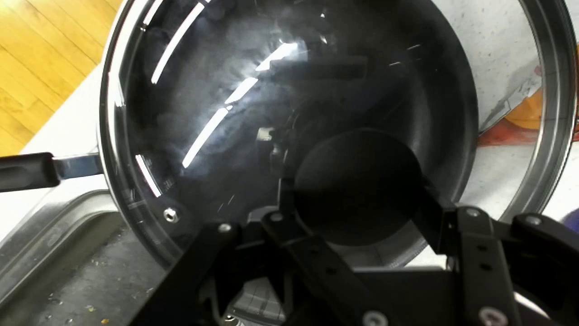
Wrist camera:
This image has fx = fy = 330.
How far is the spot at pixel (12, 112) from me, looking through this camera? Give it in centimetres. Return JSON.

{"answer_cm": 119.4}

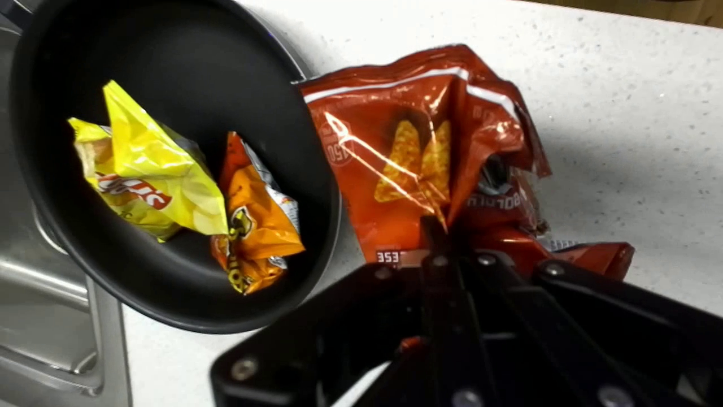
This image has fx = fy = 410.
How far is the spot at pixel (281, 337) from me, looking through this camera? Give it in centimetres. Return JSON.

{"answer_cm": 9.6}

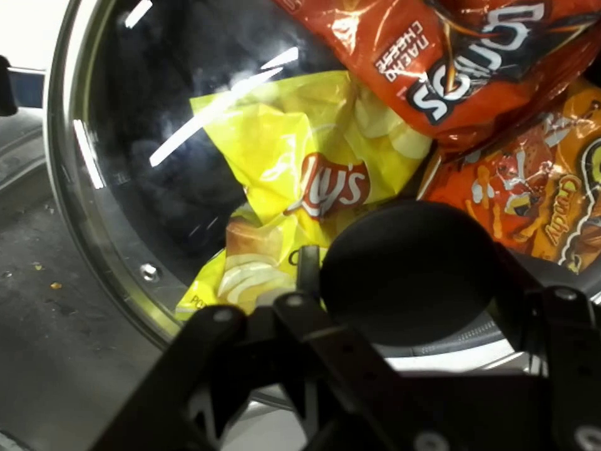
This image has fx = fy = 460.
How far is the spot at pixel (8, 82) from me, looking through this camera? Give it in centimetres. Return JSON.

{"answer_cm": 19.5}

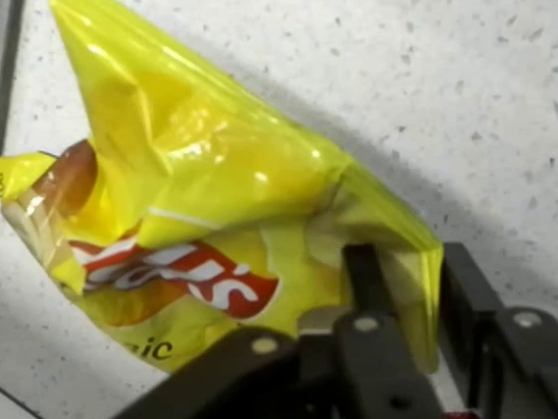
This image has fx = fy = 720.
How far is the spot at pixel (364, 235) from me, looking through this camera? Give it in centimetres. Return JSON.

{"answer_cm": 16.2}

